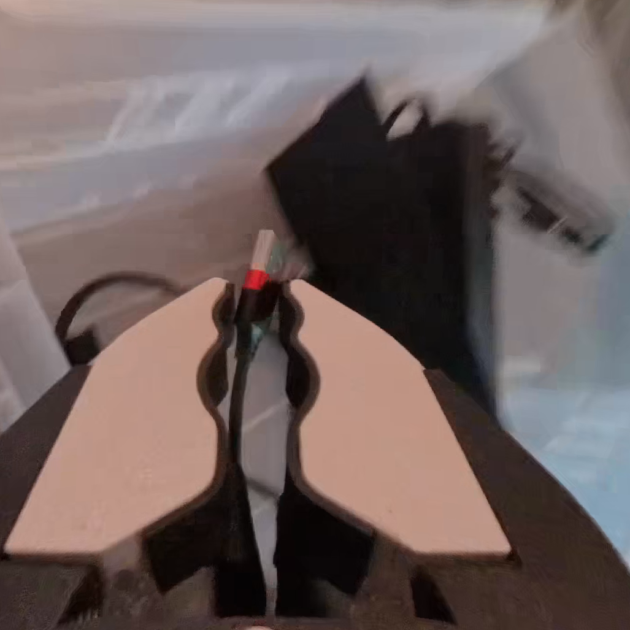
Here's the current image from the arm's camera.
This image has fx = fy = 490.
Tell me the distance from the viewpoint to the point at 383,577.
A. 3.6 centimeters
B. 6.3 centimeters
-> B
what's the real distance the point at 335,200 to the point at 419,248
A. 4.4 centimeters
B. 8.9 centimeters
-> A
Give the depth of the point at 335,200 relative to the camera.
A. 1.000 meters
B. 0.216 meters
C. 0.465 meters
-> B
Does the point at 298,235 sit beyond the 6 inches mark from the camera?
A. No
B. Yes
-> B
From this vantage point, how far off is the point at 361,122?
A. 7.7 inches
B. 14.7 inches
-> A
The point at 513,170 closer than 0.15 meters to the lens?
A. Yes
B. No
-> B
